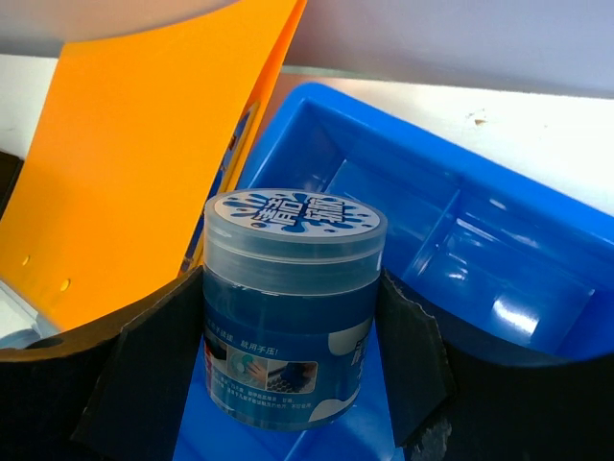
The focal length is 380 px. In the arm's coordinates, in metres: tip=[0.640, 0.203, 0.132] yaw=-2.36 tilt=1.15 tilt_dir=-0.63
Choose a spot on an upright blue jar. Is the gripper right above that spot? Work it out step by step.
Upright blue jar: at (288, 288)
Going straight down, the gripper lands at: (291, 277)
Offset right in the picture ~ 0.016 m
Offset up in the picture ~ -0.009 m
Picture right, in the arm's axes = (cos(yaw), sin(yaw)) = (cos(-2.36), sin(-2.36)) = (-0.710, -0.704)
Picture up, in the arm's axes = (-sin(yaw), cos(yaw)) = (0.704, -0.710)
Move = offset right * picture right + offset up * picture up = 0.016 * (-0.710, -0.704) + (-0.009) * (0.704, -0.710) = (-0.018, -0.005) m
New position = tip + move = (0.640, 0.203) + (-0.018, -0.005) = (0.622, 0.198) m
Length of the move = sqrt((-0.018)**2 + (-0.005)**2) = 0.019 m
Lined up (within 0.02 m)? 0.019 < 0.02, so yes
